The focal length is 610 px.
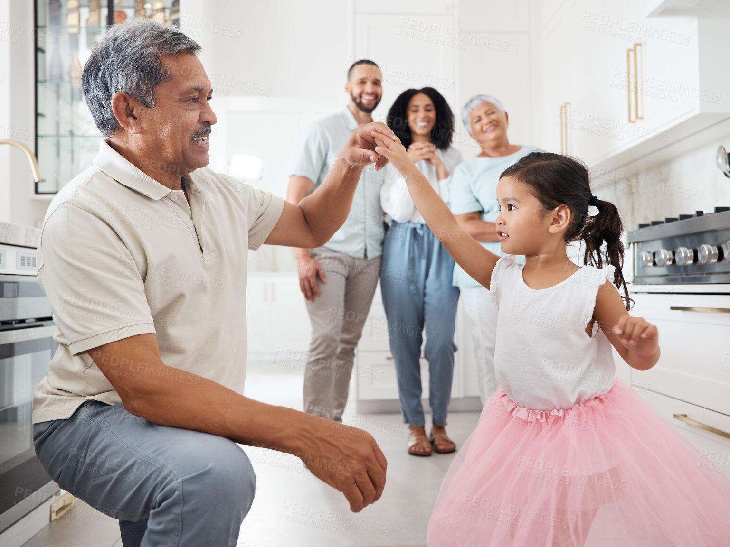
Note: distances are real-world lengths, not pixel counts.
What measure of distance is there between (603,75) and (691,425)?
1616 mm

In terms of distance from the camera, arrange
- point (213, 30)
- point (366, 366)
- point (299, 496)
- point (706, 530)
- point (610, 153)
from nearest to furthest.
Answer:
point (706, 530) → point (299, 496) → point (610, 153) → point (366, 366) → point (213, 30)

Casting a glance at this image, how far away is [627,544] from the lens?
1.12m

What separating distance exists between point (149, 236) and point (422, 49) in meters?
2.84

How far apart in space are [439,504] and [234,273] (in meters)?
0.62

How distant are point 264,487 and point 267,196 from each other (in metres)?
1.23

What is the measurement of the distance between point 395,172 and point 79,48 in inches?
79.9

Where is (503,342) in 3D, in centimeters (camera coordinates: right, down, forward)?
(31, 15, 136)

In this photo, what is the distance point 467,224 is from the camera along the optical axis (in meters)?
2.33

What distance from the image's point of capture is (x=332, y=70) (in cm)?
519

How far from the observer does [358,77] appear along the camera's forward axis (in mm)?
2527

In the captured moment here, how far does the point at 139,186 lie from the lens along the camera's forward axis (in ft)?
3.50

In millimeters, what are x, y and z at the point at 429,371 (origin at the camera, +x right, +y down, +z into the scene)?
(279, 426, 2650)

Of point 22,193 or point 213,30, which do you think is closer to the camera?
point 22,193

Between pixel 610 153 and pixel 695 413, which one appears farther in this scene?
pixel 610 153

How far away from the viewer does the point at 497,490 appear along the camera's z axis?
1191 millimetres

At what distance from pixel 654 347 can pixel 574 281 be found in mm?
230

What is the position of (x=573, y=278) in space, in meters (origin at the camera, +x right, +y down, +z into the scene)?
(0.44, 0.01, 1.29)

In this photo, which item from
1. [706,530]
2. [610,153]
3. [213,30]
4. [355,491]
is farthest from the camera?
[213,30]

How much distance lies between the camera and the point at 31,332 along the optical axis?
1.75m

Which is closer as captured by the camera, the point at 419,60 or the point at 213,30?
the point at 419,60

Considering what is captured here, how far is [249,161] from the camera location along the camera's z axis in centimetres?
602

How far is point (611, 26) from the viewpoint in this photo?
2600mm
